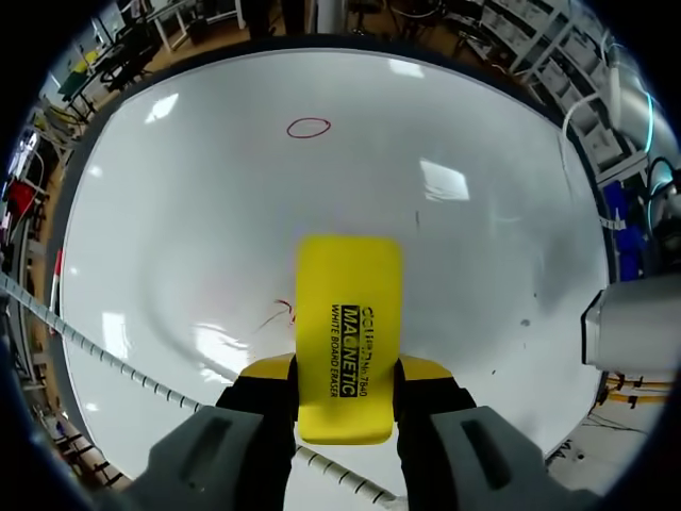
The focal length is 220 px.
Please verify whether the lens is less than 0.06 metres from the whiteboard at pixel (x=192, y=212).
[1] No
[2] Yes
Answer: 1
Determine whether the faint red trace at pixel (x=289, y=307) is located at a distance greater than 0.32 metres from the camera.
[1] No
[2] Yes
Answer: 1
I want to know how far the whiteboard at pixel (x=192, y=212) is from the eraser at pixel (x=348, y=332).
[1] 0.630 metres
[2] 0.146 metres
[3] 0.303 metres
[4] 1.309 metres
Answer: 2
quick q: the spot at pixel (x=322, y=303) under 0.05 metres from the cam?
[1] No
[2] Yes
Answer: 1
